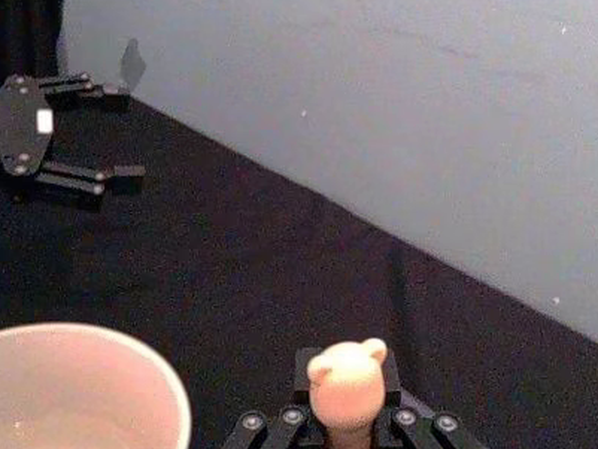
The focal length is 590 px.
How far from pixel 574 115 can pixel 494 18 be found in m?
0.092

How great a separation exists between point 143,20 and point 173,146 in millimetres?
200

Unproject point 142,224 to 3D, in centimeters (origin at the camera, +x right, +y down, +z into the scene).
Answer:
(-13.9, -0.1, 53.0)

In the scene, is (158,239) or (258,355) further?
(158,239)

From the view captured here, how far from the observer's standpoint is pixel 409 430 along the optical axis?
0.133 meters

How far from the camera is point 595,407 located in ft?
1.214

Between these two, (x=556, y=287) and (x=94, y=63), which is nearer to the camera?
(x=556, y=287)

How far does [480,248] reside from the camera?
490 millimetres

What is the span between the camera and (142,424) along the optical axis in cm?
28.2

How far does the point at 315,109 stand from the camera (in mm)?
579

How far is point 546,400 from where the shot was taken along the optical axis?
0.374 m

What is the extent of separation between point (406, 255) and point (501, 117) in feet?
0.471

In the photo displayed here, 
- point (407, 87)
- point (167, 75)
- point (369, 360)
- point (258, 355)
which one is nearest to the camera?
point (369, 360)

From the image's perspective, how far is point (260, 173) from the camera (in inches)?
24.93

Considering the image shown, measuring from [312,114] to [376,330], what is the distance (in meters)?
0.251

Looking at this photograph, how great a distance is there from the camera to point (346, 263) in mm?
493

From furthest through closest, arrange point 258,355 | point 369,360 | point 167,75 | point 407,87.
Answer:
point 167,75, point 407,87, point 258,355, point 369,360

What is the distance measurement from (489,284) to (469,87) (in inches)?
6.52

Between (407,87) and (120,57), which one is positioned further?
(120,57)

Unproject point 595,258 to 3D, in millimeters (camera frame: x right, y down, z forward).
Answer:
(215, 25, 421)

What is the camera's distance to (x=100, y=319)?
0.416m

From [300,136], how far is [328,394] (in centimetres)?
48.9

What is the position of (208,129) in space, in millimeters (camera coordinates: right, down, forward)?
(-112, -118, 721)
